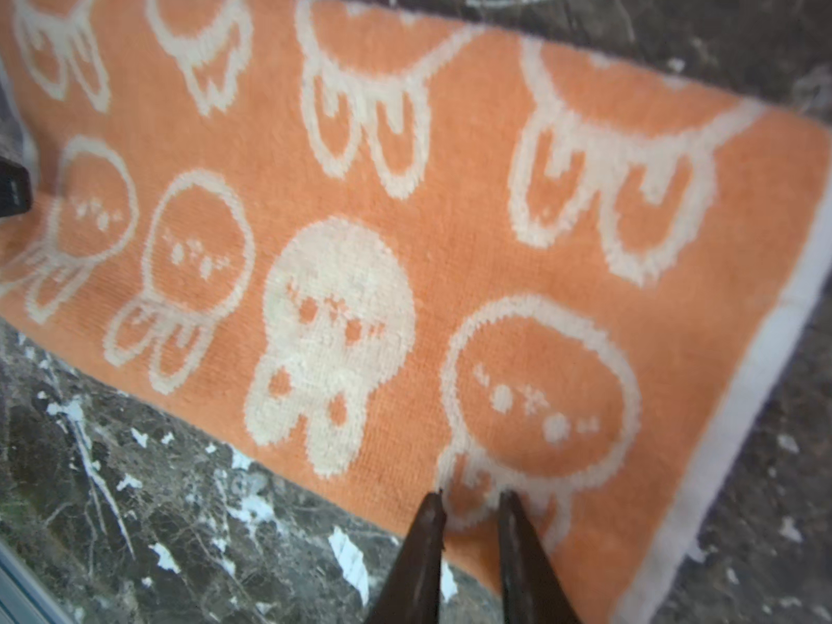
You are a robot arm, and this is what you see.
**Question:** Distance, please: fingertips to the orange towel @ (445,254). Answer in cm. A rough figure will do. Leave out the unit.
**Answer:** 7

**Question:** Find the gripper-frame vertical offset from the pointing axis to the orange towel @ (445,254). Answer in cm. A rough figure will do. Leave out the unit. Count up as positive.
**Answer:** 6

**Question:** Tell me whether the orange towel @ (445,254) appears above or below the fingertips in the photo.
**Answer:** above

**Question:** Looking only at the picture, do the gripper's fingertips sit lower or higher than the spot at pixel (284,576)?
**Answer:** higher

